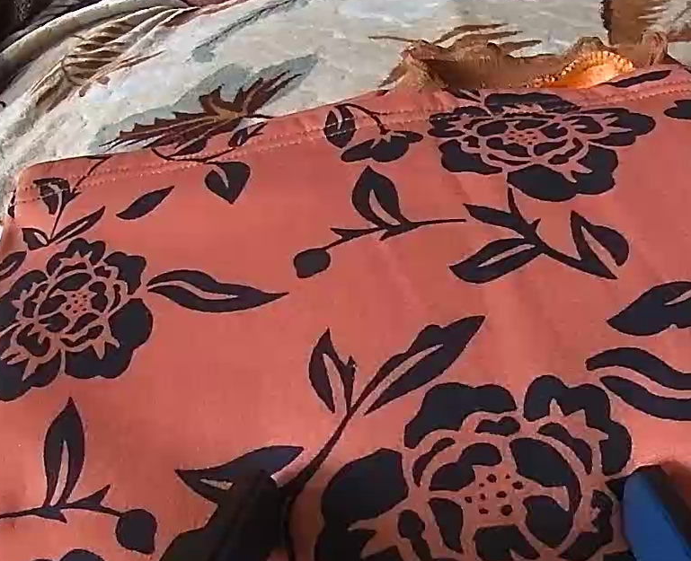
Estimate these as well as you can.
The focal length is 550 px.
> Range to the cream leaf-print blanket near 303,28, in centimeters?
Around 36.3 cm.
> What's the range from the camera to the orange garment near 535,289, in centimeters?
Around 13.4 cm.
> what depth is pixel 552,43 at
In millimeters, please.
Around 275 mm.
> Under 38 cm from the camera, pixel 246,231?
Yes.
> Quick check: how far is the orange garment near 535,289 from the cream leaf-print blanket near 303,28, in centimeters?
Around 30.3 cm.
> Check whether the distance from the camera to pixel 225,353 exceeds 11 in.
No.
